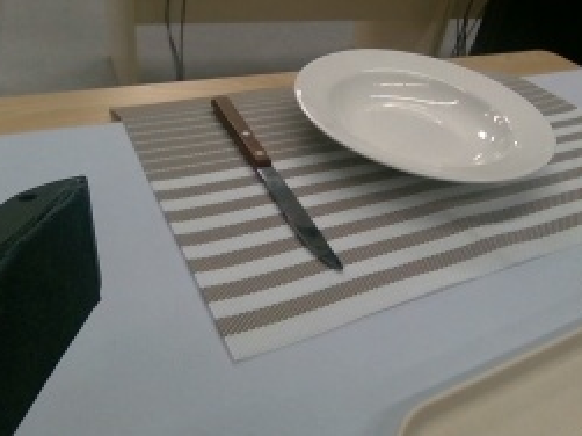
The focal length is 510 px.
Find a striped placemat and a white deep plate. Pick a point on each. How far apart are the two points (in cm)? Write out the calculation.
Striped placemat: at (402, 233), depth ≈ 33.5 cm
White deep plate: at (418, 114), depth ≈ 46.2 cm
Offset across the image ≈ 10.6 cm
Depth offset = 46.2 − 33.5 = 12.7 cm
Total distance = √(offset across the image² + depth offset²) = √(10.6² + 12.7²) = 16.5 cm
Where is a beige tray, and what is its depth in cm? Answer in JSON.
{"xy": [543, 420], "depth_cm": 23.3}
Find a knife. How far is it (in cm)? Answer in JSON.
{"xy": [279, 179], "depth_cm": 35.8}
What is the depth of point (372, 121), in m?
0.441
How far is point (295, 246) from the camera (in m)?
0.310
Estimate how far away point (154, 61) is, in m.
2.146
